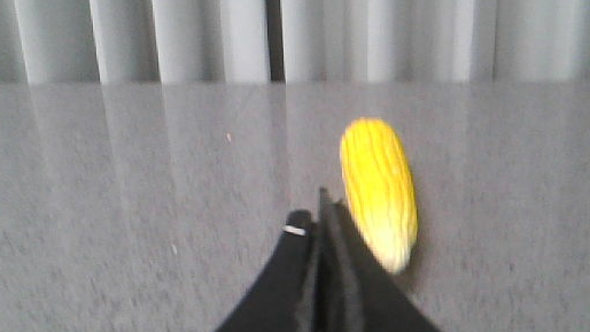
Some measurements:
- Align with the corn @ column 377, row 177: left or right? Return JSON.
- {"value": "right"}
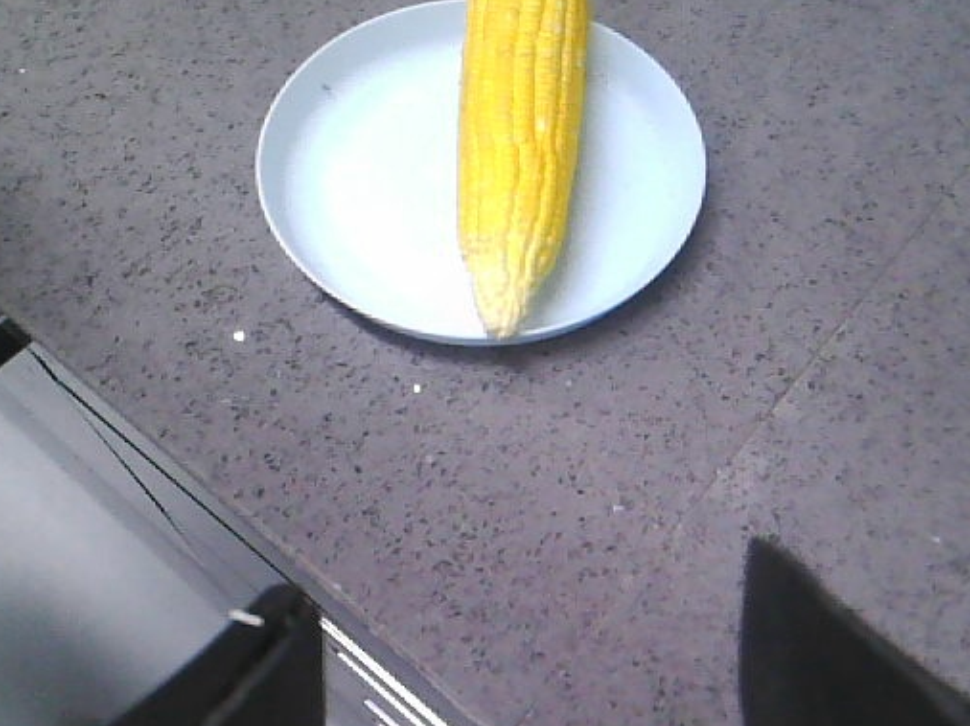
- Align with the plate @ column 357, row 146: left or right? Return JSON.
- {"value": "left"}
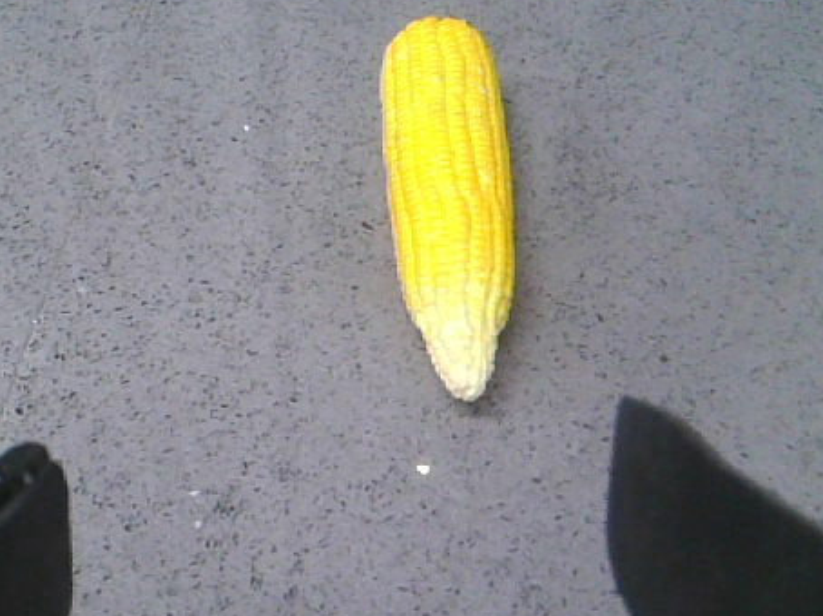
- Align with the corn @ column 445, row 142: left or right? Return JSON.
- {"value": "right"}
